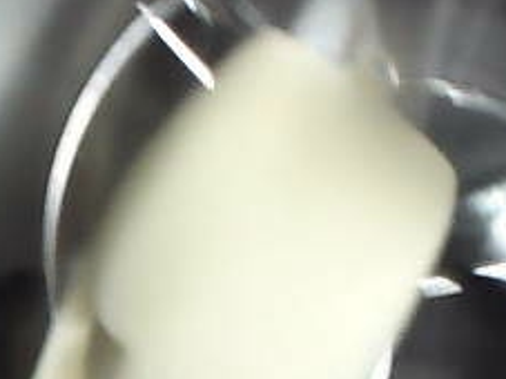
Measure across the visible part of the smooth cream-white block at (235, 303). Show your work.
Physical span ≈ 3.7 cm
Endpoints: (96, 229), (369, 376)
Span in the image = sqrt((369 - 96)^2 + (376 - 229)^2) = 310 px
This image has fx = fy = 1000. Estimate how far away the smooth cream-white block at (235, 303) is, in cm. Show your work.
Depth = focal length * physical span / span in the image = 1000 * 3.7 / 310 = 11.9 cm
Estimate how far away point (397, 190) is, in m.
0.121
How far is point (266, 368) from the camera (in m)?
0.114
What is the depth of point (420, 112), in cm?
16.8
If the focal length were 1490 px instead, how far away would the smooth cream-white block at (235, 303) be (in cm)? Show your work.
Depth = focal length * physical span / span in the image = 1490 * 3.7 / 310 = 17.8 cm
